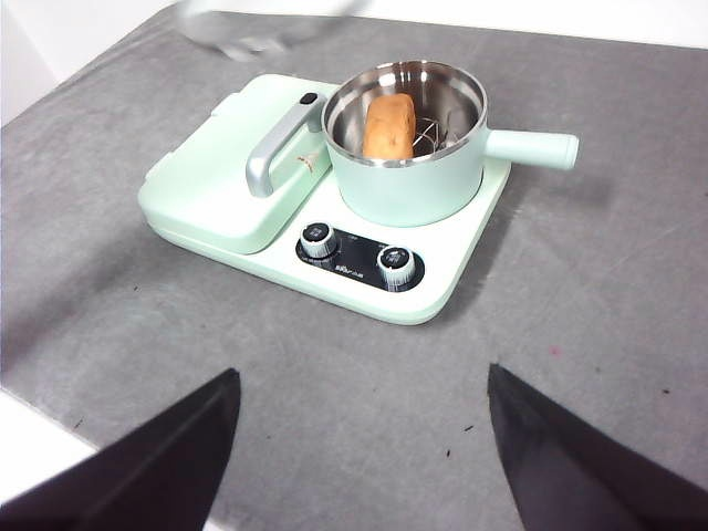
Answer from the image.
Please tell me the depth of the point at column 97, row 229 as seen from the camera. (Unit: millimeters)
roughly 642 millimeters
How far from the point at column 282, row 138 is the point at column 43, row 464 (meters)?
roughly 0.376 meters
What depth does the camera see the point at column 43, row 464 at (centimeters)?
roughly 45.4 centimeters
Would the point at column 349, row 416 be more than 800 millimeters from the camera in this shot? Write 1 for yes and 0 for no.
0
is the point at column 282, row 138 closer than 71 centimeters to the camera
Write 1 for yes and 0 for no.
1
